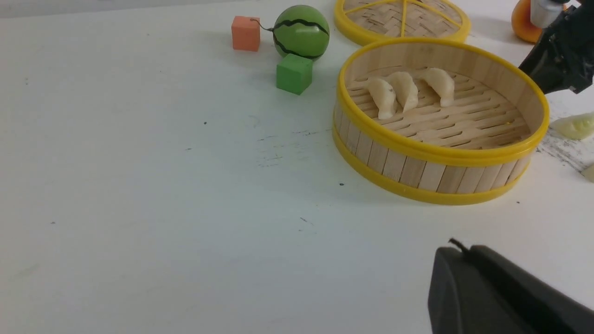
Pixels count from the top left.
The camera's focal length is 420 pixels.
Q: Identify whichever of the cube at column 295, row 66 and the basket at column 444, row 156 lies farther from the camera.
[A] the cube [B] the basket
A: A
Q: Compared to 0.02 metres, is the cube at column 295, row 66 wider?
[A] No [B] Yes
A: B
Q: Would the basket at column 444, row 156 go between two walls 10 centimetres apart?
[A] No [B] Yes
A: A
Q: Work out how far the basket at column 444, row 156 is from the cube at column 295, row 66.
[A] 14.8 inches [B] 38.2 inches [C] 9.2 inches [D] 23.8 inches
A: C
